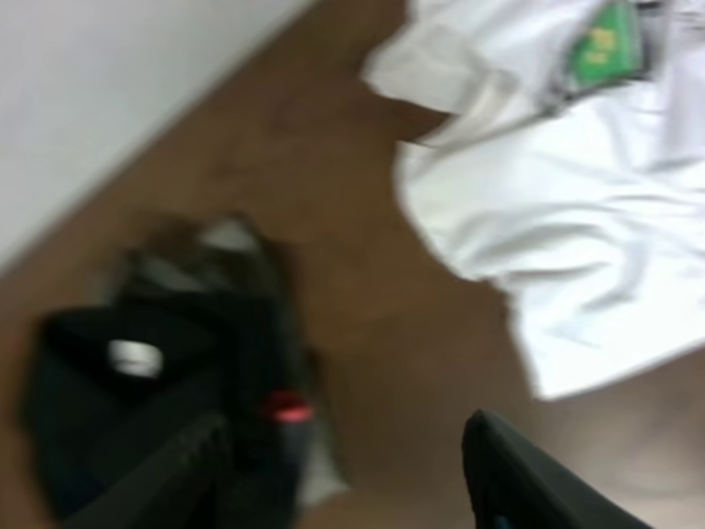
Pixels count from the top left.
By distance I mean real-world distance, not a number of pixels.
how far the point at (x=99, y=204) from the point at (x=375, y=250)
roughly 14.9 in
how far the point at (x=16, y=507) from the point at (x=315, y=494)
roughly 17.5 in
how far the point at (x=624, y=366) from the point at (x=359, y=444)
roughly 10.0 in
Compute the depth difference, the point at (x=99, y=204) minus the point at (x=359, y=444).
roughly 5.5 in
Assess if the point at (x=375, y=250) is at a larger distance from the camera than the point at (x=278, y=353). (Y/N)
Y
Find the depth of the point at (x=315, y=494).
roughly 18.0 in
